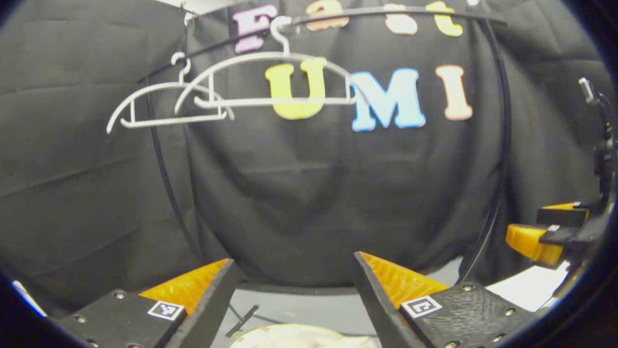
Need depth of the surface at (165, 277) from the camera.
(A) 943 mm
(B) 548 mm
(C) 1622 mm
(D) 319 mm
A
Camera-to-surface at (249, 139) range?
(A) 712 mm
(B) 1664 mm
(C) 1088 mm
C
Which has the larger depth value, the surface at (122, 245) or the surface at (183, 132)?
(A) the surface at (183, 132)
(B) the surface at (122, 245)
A
